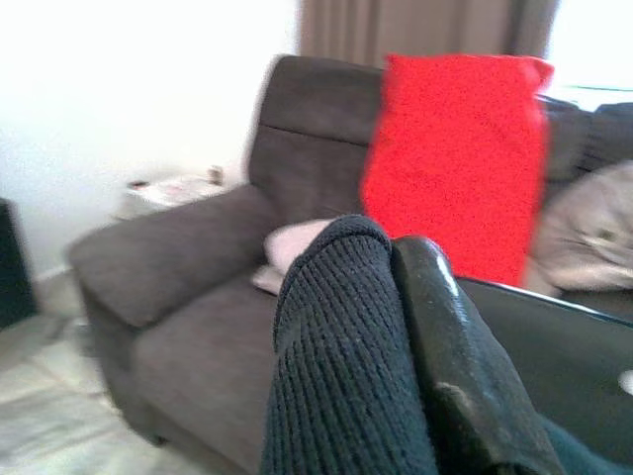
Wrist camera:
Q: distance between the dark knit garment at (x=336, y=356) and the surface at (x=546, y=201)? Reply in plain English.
Roughly 93.9 centimetres.
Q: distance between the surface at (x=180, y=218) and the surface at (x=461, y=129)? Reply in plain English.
Roughly 63.6 centimetres.
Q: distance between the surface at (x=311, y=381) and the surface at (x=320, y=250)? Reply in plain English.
Roughly 2.8 centimetres.
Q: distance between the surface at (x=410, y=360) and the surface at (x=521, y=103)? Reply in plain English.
Roughly 89.0 centimetres.
